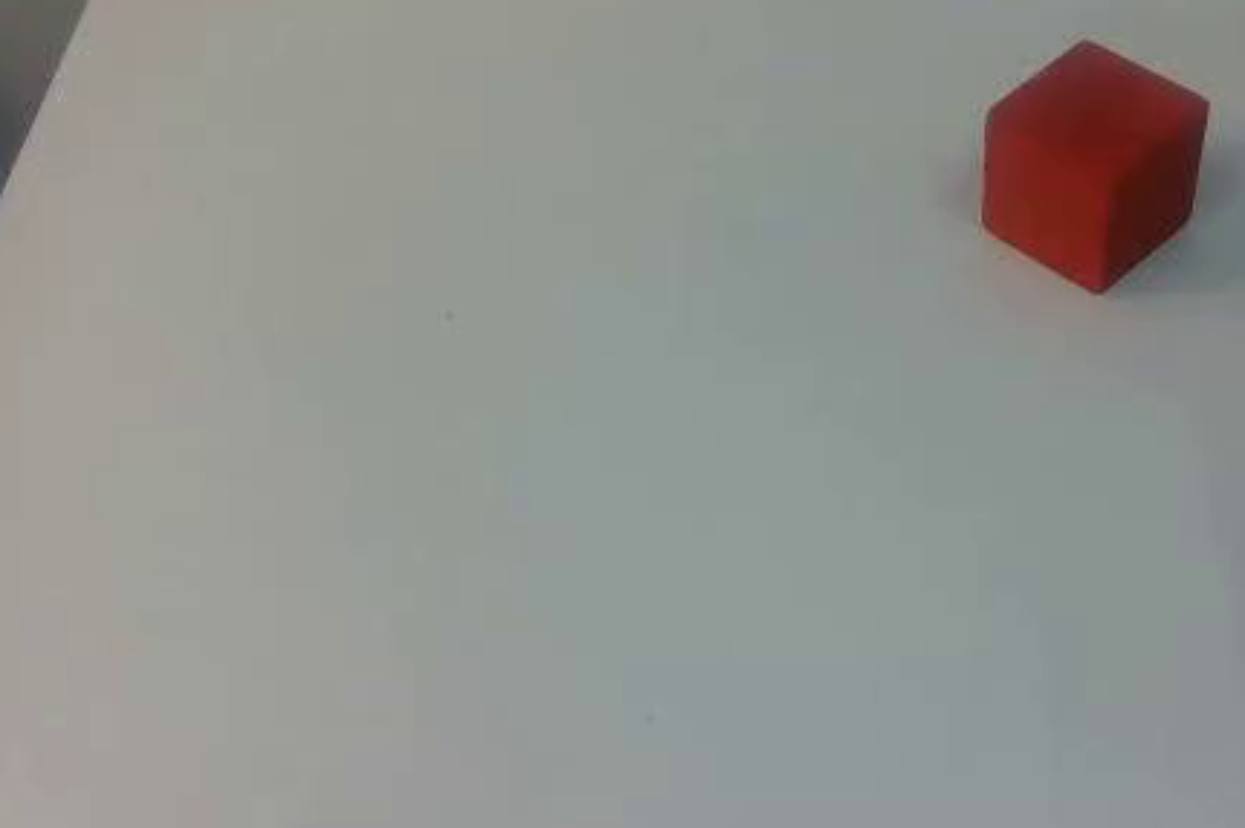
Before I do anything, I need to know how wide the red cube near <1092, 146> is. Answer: About 2.9 inches.
